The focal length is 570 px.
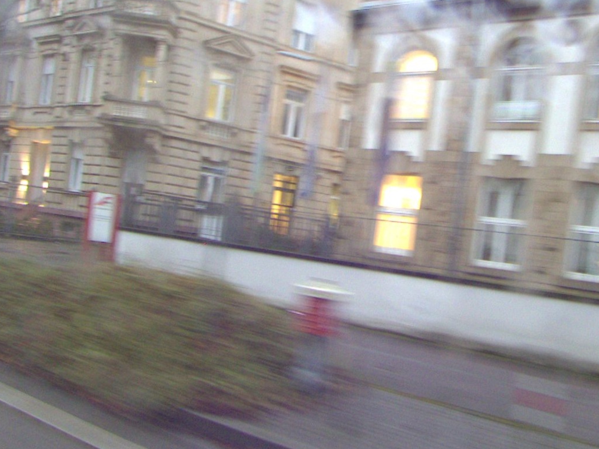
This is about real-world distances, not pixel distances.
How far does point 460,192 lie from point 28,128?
21911mm

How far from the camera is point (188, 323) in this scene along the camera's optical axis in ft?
18.7

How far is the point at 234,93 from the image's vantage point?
554cm

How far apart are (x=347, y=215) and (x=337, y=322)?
1174 cm

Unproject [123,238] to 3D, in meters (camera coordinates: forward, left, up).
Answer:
(13.57, 3.92, -0.33)

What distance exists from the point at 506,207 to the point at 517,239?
93 cm

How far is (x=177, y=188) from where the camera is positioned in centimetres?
2441

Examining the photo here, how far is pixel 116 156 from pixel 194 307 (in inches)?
785

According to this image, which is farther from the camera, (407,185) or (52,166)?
(52,166)

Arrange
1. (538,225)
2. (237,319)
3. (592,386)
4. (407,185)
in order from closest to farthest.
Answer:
(237,319), (592,386), (538,225), (407,185)

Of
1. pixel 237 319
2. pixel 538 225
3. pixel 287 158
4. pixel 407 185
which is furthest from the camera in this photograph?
pixel 287 158

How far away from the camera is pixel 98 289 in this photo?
6735 mm

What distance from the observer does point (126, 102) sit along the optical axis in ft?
77.1

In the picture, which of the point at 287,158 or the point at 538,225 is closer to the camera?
the point at 538,225

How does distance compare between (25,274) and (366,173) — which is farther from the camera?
(366,173)

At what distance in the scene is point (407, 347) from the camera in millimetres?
8281

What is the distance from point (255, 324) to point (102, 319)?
1.69m

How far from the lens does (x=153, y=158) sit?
79.3 feet

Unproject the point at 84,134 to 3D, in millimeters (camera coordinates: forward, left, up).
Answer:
(25517, 8901, 3596)

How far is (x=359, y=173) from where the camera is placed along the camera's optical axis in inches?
668

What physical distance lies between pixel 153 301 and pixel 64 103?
2300 centimetres

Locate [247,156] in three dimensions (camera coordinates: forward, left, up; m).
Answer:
(25.36, 2.19, 2.78)

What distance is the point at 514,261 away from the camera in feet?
47.2
